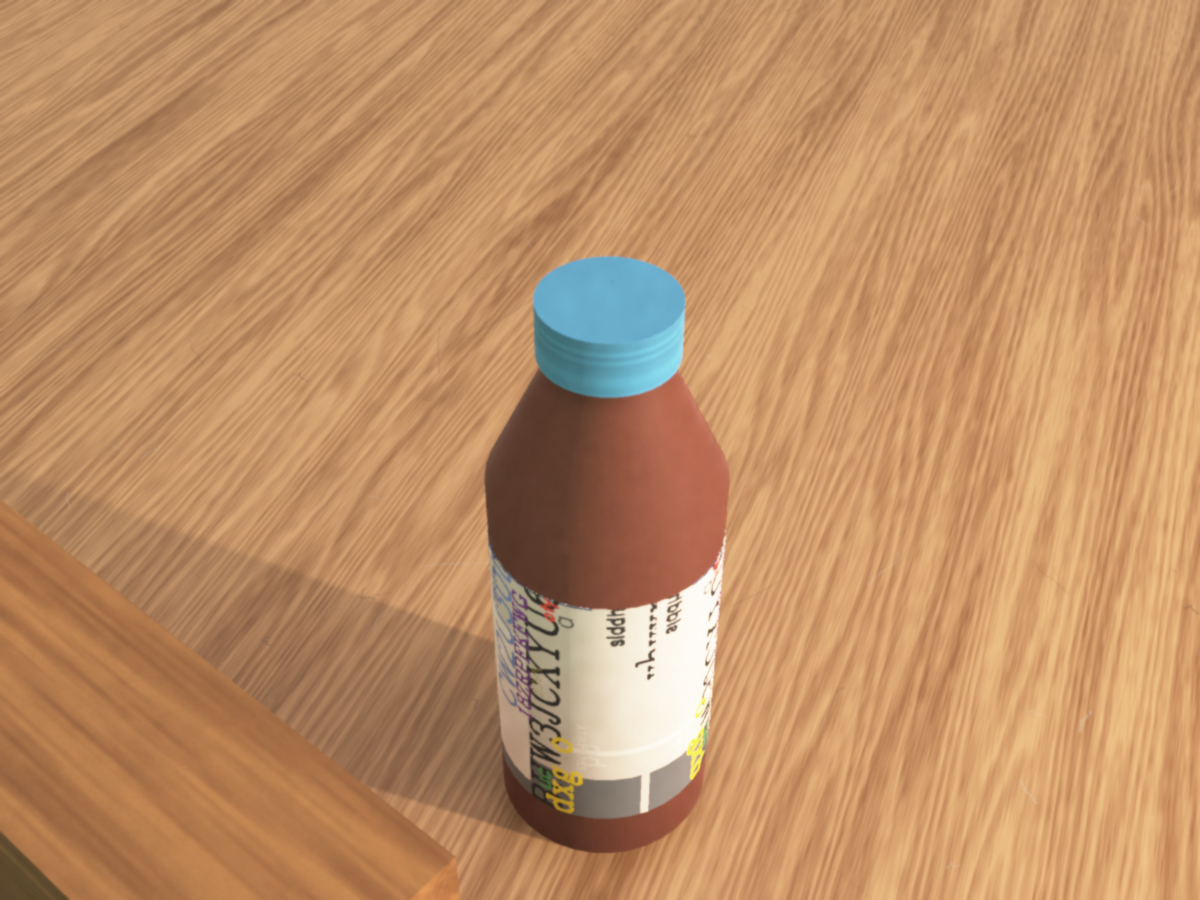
dist the bottle @ x=606, y=563 to the surface at x=595, y=675 = 3.5 cm
depth of the surface at x=26, y=849 = 27.3 cm
the surface at x=595, y=675 distance from lens = 31.3 cm
more distant: the bottle @ x=606, y=563 or the surface at x=193, y=17 = The surface at x=193, y=17
the surface at x=363, y=836 vs the surface at x=381, y=67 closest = The surface at x=363, y=836
3D distance between the surface at x=381, y=67 and the surface at x=26, y=849 = 49.1 cm
the surface at x=363, y=836–the surface at x=596, y=398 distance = 9.6 cm
